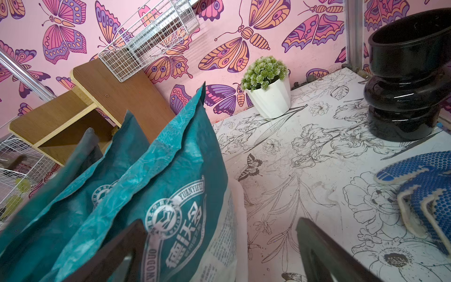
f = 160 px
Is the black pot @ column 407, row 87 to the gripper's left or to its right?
Right.

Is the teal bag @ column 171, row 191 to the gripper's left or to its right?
Left.

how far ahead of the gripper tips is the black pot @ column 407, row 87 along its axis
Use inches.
7.8 inches.

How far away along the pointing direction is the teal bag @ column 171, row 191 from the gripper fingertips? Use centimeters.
3.1 centimeters.

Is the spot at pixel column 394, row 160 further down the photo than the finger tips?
No.

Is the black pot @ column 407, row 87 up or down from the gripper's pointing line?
Up.

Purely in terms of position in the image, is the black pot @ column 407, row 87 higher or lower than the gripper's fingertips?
Higher.

